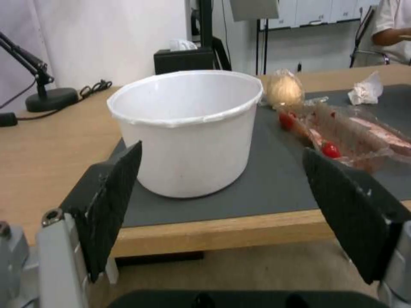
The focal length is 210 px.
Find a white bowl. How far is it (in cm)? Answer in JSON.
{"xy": [188, 127], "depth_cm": 23.6}
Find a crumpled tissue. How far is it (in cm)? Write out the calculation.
Position in the image: (366, 88)
Edge pixels: (350, 102), (381, 84)
Apparent span = sqrt((381 - 350)**2 + (102 - 84)**2) = 36 px
True span ~ 8.9 cm
Distance = focal length * true span / apparent span = 210 * 8.9 / 36 = 51.9 cm
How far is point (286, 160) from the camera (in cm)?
34.7
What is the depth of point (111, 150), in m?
0.410
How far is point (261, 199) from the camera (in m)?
0.284
